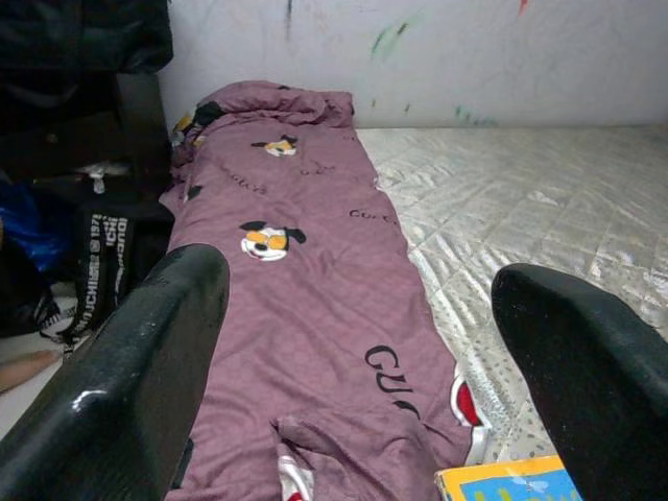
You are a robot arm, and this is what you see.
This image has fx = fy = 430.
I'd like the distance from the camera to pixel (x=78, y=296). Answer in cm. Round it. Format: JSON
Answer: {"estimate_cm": 103}
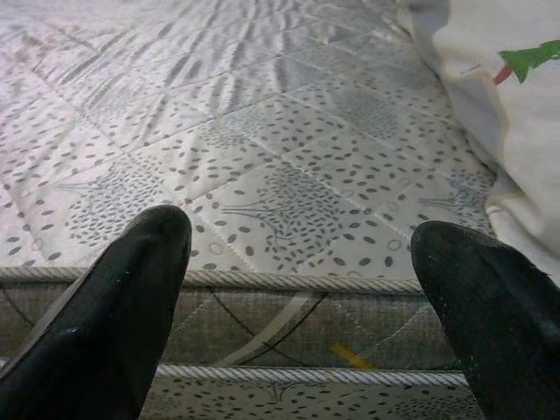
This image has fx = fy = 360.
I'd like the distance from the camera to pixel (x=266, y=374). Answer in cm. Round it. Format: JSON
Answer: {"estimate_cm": 25}
